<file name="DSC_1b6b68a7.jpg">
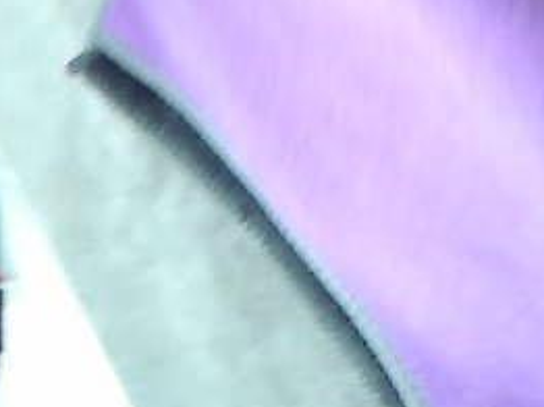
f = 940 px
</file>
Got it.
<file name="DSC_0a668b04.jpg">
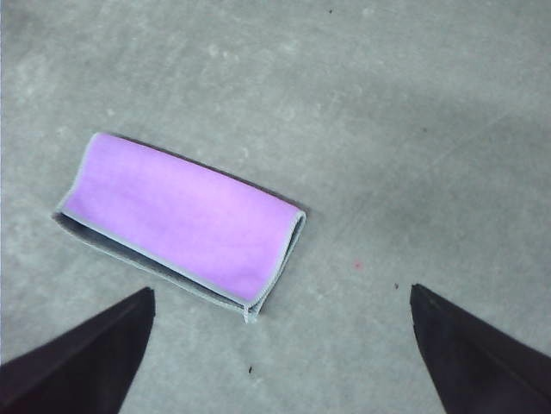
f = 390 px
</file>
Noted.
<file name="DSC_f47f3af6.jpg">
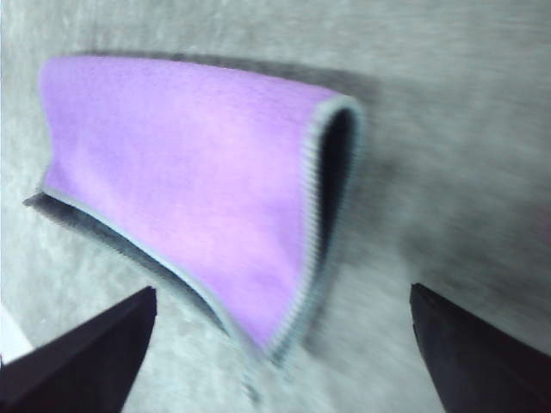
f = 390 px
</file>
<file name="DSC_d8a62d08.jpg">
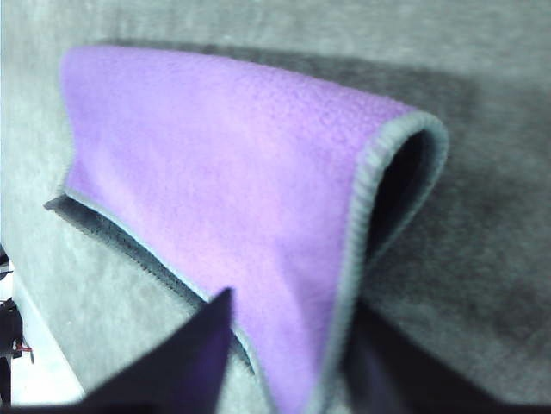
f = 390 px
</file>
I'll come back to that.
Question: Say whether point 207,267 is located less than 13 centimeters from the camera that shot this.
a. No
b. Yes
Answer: a. No

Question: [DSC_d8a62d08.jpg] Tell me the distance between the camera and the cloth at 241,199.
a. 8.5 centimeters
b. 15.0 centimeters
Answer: b. 15.0 centimeters

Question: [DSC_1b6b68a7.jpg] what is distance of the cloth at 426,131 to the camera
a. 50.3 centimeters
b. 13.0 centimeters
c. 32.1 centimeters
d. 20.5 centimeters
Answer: d. 20.5 centimeters

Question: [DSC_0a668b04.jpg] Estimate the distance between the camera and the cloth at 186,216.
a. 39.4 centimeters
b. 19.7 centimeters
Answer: a. 39.4 centimeters

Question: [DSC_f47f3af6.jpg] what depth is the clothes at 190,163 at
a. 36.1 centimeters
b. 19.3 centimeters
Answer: b. 19.3 centimeters

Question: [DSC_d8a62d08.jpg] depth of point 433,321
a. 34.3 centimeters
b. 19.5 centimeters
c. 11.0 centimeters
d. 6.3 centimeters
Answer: c. 11.0 centimeters

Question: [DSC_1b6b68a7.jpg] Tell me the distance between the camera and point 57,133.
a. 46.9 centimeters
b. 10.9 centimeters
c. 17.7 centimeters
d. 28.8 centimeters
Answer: a. 46.9 centimeters

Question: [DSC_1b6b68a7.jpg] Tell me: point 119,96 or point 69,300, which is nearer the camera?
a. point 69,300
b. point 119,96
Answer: b. point 119,96

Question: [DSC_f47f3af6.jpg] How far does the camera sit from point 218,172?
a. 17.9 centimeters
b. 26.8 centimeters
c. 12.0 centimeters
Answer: a. 17.9 centimeters

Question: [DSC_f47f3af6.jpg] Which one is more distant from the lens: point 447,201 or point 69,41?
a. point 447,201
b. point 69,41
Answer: b. point 69,41

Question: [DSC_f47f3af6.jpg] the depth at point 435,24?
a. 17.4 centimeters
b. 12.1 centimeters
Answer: b. 12.1 centimeters

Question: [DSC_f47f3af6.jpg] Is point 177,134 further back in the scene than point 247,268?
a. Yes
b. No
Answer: a. Yes

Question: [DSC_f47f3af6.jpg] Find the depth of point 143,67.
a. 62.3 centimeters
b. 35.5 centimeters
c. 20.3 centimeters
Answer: c. 20.3 centimeters

